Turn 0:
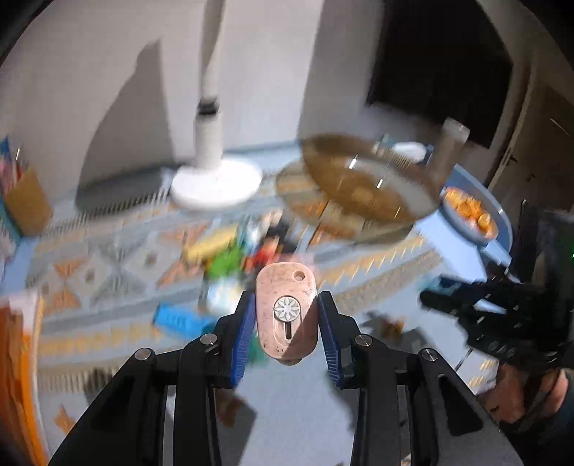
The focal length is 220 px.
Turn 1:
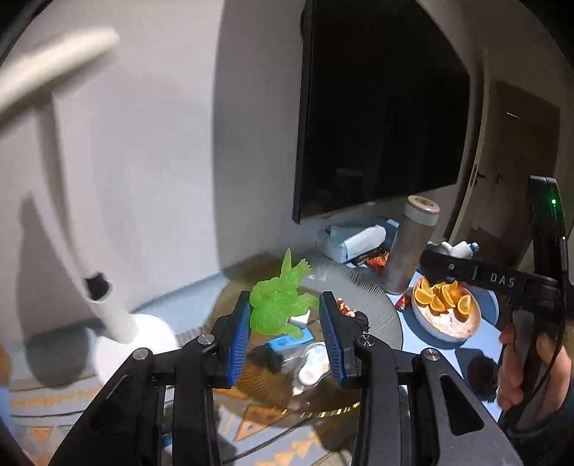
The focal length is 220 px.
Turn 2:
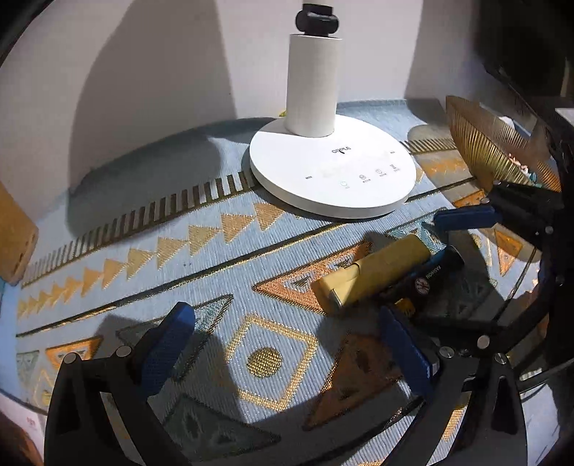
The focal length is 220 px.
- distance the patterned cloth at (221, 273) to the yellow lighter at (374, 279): 93mm
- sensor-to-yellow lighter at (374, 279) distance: 123mm
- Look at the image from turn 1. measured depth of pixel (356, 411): 221mm
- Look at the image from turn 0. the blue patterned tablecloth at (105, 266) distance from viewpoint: 224mm
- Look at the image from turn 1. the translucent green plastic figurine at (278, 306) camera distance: 119mm
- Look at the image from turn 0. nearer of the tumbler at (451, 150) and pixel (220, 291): pixel (220, 291)
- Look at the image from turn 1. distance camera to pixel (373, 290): 347mm
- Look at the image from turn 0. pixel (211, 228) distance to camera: 300mm
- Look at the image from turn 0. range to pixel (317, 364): 189mm
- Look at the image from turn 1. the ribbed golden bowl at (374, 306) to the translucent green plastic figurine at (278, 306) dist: 277mm
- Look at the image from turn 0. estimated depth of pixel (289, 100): 415mm
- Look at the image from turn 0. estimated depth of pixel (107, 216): 287mm
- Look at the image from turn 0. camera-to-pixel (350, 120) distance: 508mm
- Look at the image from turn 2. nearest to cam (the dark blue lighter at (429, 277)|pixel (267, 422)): pixel (267, 422)
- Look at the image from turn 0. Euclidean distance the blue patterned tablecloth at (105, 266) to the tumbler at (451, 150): 695mm
